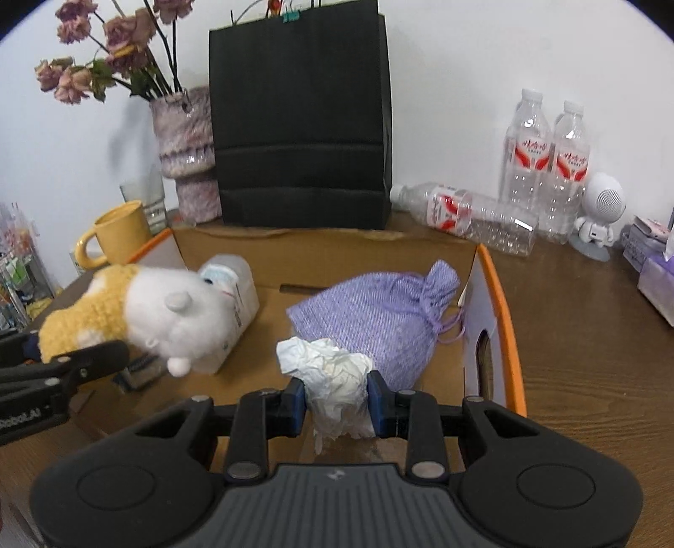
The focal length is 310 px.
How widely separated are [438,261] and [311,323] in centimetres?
11.5

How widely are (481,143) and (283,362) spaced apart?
454 mm

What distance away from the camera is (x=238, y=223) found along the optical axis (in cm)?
46.0

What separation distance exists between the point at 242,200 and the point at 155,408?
0.329 m

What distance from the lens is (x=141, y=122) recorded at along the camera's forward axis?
521 mm

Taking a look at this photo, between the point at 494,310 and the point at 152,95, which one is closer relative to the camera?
the point at 494,310

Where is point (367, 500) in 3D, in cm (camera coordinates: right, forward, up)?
(0.5, 4.8, -3.5)

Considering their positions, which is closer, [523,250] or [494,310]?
[494,310]

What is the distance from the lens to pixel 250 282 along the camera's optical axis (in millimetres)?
262

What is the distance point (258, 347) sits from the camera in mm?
263

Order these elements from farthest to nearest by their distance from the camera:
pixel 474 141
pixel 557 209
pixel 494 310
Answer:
pixel 474 141 > pixel 557 209 > pixel 494 310

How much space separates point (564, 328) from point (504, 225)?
0.530 feet

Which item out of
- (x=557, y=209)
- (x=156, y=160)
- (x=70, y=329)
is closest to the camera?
(x=70, y=329)

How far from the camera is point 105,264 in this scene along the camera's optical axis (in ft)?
1.364

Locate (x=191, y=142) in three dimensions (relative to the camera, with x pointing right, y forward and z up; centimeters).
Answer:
(-23.2, 41.0, 25.7)

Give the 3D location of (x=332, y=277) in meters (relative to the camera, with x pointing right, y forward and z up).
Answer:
(-0.005, 0.301, 0.026)

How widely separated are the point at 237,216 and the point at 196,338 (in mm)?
334

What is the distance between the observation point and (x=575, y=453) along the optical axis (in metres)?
0.050

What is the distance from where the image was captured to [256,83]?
33.4 centimetres

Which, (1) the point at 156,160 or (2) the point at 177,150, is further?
(1) the point at 156,160

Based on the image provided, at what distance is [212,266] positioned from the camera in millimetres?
245

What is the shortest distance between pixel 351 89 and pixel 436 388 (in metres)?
0.339

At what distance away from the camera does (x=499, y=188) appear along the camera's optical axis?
43.4cm
